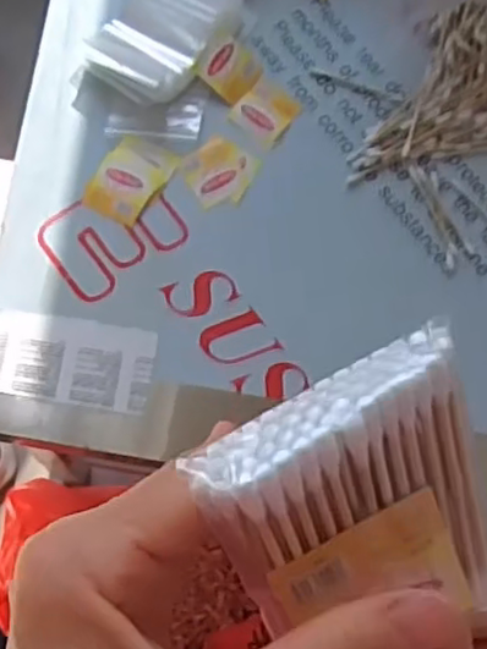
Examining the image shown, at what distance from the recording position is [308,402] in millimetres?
167

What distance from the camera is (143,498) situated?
173 mm

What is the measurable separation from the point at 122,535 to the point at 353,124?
50.7cm

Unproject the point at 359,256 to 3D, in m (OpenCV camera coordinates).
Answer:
(0.080, -0.047, 0.607)

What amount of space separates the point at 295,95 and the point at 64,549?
1.705 feet

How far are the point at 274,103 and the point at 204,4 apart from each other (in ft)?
0.284

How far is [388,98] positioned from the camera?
0.637 meters

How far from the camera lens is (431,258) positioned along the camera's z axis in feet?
1.984

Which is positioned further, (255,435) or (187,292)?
(187,292)

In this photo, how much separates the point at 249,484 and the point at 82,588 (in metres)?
0.043

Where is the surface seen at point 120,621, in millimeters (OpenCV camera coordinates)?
(-25, 61, 164)

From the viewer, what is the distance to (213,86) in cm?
61.9

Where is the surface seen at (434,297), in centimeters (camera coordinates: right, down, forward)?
(13.1, -1.7, 59.6)

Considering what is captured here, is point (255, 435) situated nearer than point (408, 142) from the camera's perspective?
Yes

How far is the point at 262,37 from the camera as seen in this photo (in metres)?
0.645

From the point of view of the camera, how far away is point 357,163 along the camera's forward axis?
620 mm

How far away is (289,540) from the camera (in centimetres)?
16.8

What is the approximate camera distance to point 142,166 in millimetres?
602

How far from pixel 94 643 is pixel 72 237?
0.451 m

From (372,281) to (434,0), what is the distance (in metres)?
0.212

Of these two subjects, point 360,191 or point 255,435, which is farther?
point 360,191
